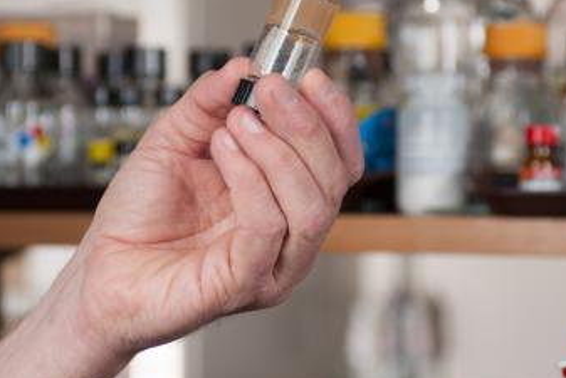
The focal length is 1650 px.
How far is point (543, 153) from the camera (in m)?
1.262
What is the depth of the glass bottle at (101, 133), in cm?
147.4
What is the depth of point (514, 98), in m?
1.394
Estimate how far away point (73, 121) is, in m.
1.497
